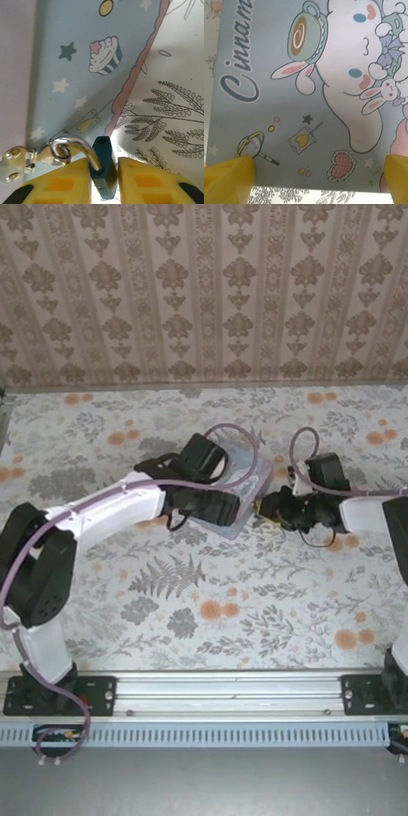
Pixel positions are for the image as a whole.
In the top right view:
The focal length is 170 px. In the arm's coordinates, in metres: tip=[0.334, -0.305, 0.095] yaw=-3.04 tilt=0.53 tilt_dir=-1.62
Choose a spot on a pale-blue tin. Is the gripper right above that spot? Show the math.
Pale-blue tin: at (319, 85)
Spot straight below the gripper: (319, 161)
Offset right in the picture ≈ 0.001 m
Offset up in the picture ≈ 0.045 m
Picture right, in the arm's axes = (cos(yaw), sin(yaw)) = (cos(-3.04), sin(-3.04)) = (-0.995, -0.101)
Picture up, in the arm's axes = (-sin(yaw), cos(yaw)) = (0.101, -0.995)
Move = offset right × picture right + offset up × picture up = 0.001 × (-0.995, -0.101) + 0.045 × (0.101, -0.995) = (0.004, -0.045) m
Goal = tip + move = (0.334, -0.305) + (0.004, -0.045) = (0.338, -0.350) m
Distance to move = √(0.004² + (-0.045)²) = 0.045 m
Lined up (within 0.02 m)? 0.045 ≥ 0.02, so no
